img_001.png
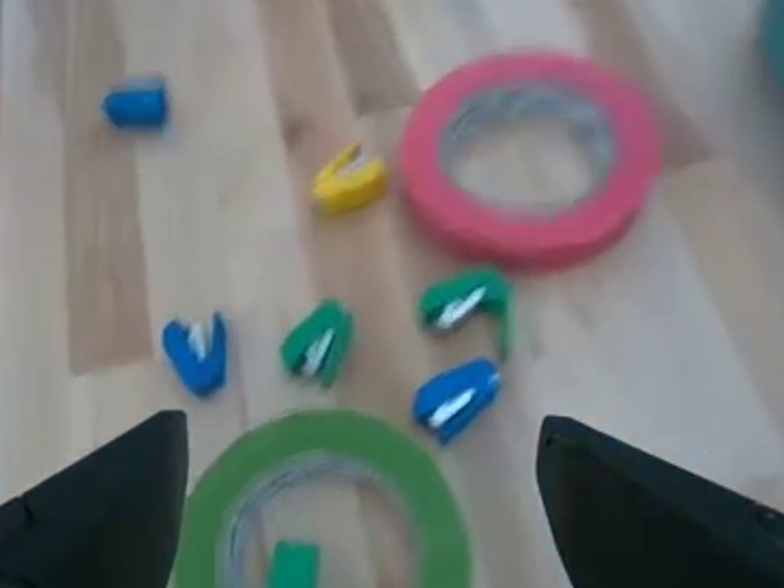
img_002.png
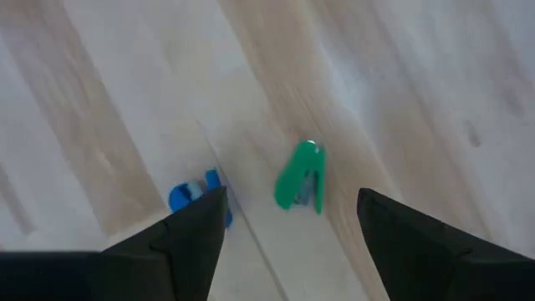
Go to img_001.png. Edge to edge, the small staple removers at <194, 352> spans 2.8 centimeters.
